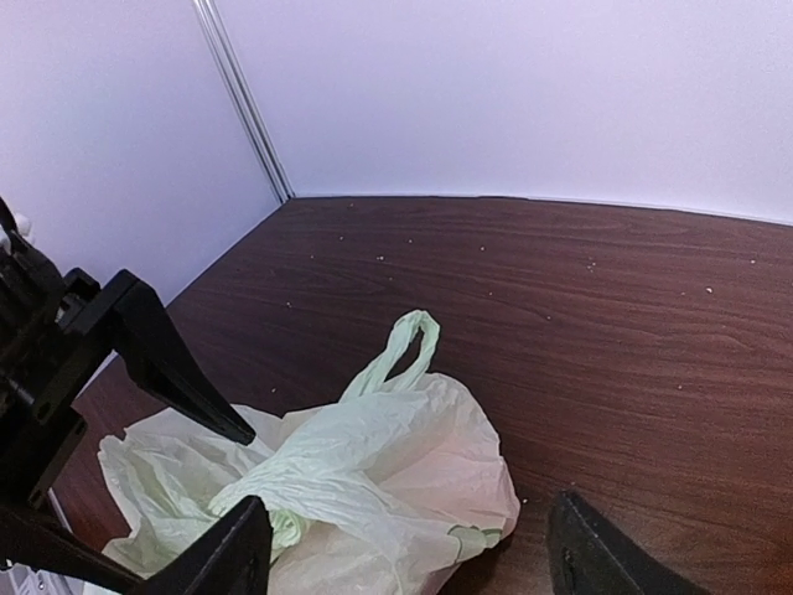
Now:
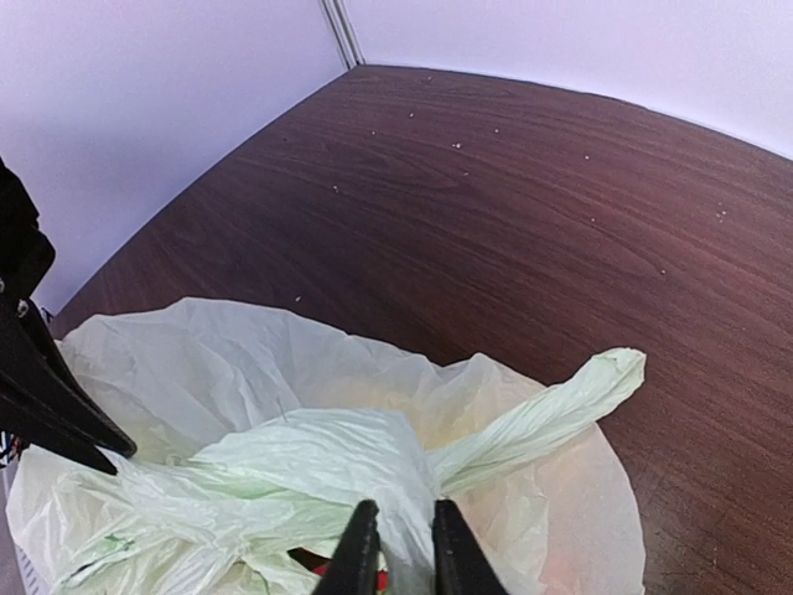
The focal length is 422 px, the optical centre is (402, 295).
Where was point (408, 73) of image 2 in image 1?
[333, 203]
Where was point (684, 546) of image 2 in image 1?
[604, 494]
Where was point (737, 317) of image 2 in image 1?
[612, 334]
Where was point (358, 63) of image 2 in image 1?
[290, 197]
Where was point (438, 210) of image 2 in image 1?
[372, 309]
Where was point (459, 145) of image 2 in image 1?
[382, 257]
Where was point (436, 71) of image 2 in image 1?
[357, 198]
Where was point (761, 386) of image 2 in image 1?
[639, 375]
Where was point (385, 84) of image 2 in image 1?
[316, 214]
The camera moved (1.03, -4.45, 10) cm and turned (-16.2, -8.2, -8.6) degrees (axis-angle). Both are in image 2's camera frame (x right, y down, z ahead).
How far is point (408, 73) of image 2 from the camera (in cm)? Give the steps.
Match in image 1: (333, 203)
Lens distortion: too large to triangulate
Depth by eye ~ 60.9 cm
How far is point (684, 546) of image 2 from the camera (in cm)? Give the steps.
Match in image 1: (604, 494)
Lens distortion: too large to triangulate
Depth by eye ~ 16.3 cm
